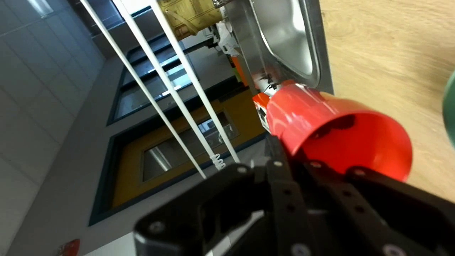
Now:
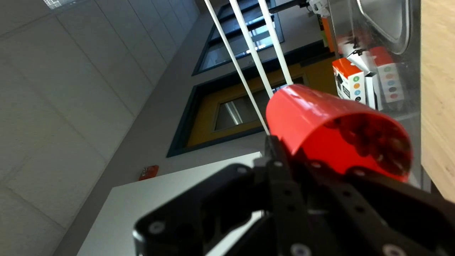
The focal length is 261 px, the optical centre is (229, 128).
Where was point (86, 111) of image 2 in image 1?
out of view
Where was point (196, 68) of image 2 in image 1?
[110, 116]
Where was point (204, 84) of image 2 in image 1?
[122, 133]
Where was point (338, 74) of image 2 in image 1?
[260, 108]
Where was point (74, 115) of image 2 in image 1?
out of view
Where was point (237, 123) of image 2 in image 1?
[166, 169]
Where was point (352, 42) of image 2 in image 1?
[266, 78]
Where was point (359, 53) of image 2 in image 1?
[274, 87]
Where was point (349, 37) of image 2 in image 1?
[262, 73]
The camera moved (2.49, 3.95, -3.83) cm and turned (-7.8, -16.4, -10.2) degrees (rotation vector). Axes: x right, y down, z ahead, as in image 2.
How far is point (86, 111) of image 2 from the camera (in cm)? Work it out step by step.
Same point in image 1: out of view, so can't triangulate
Depth by eye ≈ 272.0 cm
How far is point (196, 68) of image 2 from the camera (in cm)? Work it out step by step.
Same point in image 1: (110, 116)
Lens distortion: small
Without the rotation = (110, 116) rotated by (7.8, 16.4, 10.2) degrees = (197, 69)
Shift in x = 197 − 196 = 1 px, too small to triangulate
Depth by eye ≈ 417.0 cm
